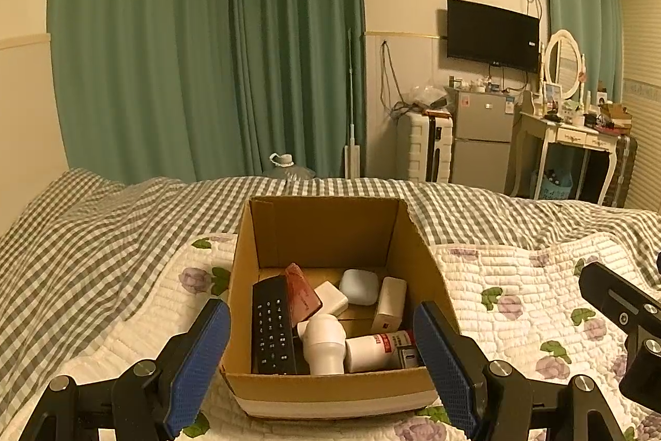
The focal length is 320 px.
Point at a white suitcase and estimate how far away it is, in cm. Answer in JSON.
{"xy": [426, 148], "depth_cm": 175.9}
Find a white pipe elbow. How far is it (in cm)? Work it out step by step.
Pixel: (322, 342)
Edges: (302, 345), (345, 342)
Span in pixels = √((345 − 302)² + (345 − 342)²) = 43 px
True span ≈ 4.0 cm
Depth = focal length × true span / span in pixels = 320 × 4.0 / 43 = 29.8 cm
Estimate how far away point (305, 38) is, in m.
1.944
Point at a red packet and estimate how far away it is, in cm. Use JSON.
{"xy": [303, 295], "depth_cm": 33.4}
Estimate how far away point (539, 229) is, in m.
0.497
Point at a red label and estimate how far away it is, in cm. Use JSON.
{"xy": [377, 347], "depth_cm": 28.9}
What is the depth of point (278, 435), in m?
0.237
